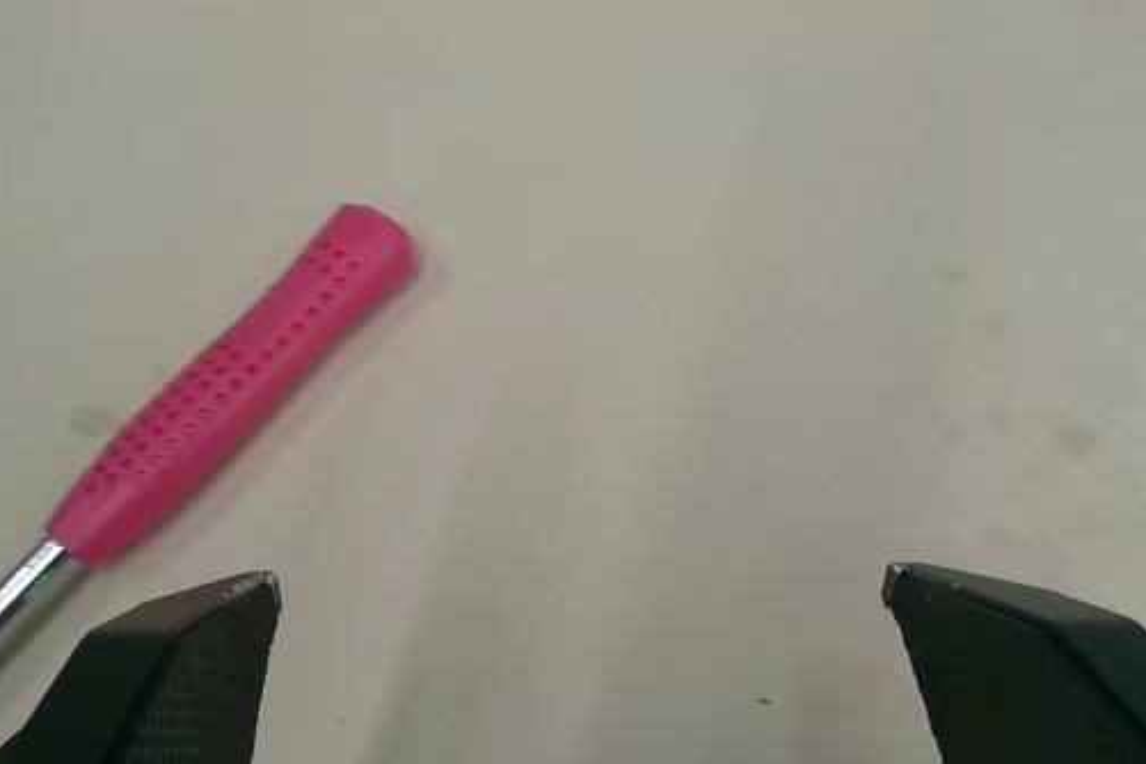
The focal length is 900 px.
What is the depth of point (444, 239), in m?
0.210
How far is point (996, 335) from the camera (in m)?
0.177
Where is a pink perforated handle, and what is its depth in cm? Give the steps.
Location: (357, 259)
Edge pixels: (68, 547), (393, 222)
Size in the image = sqrt((393 - 68)^2 + (547 - 222)^2) = 460 px
True size: about 9.9 cm
Depth = focal length * true size / size in the image = 900 * 9.9 / 460 = 19.4 cm
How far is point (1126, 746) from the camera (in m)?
0.064
